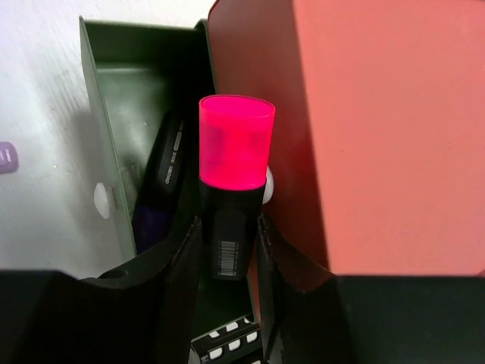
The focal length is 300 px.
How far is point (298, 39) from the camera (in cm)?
10.8
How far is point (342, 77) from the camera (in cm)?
12.0
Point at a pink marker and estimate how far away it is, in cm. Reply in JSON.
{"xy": [236, 123], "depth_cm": 10.3}
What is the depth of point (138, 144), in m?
0.222
